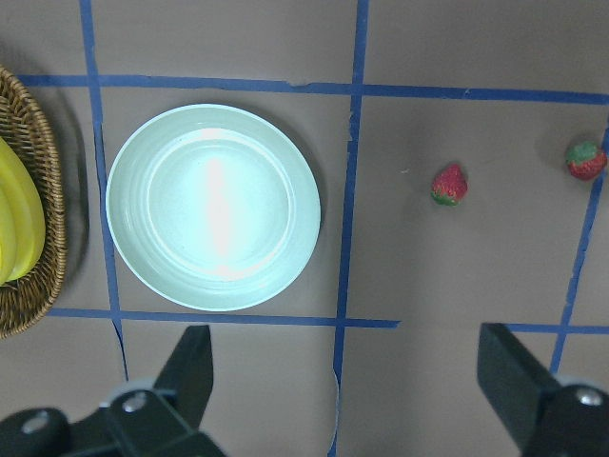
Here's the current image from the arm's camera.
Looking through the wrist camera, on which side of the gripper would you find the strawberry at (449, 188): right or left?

right

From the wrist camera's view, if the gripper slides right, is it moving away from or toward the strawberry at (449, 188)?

toward

